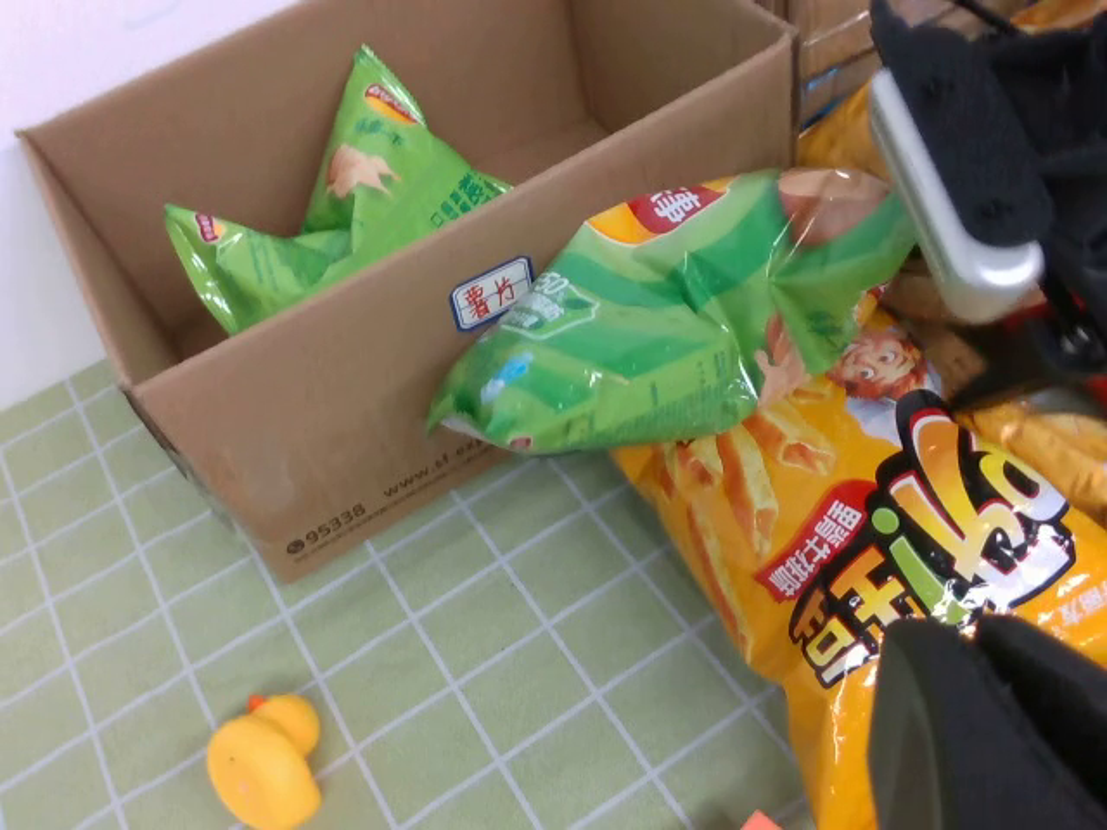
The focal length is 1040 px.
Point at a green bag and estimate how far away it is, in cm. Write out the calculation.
Pixel: (390, 185)
Edges: (206, 303), (425, 126)
Size in the image = √((425 - 206)² + (303 - 126)²) = 282 px
True size ≈ 14.8 cm
Distance = focal length × true size / size in the image = 1040 × 14.8 / 282 = 54.6 cm
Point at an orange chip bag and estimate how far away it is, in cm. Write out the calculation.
Pixel: (851, 510)
Edges: (737, 643), (1040, 476)
Size in the image = √((1040 - 737)² + (643 - 476)²) = 346 px
True size ≈ 12.8 cm
Distance = focal length × true size / size in the image = 1040 × 12.8 / 346 = 38.5 cm
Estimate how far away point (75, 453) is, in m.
0.589
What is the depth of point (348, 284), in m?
0.400
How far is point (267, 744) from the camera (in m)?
0.419
